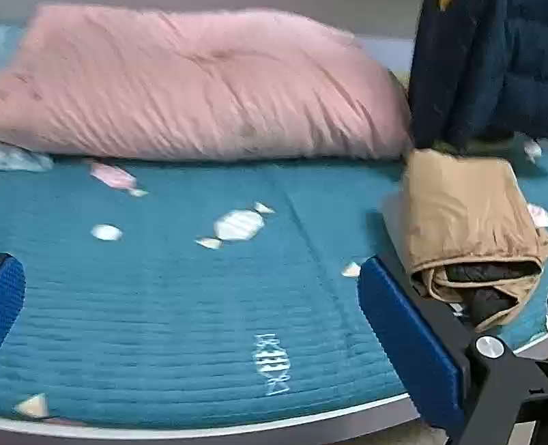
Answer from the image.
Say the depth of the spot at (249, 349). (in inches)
22.0

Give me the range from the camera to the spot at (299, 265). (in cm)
70.1

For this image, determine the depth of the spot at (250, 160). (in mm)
934

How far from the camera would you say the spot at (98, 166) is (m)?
0.825

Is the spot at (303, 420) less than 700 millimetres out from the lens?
Yes.

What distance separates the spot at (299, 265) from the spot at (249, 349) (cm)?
19.0

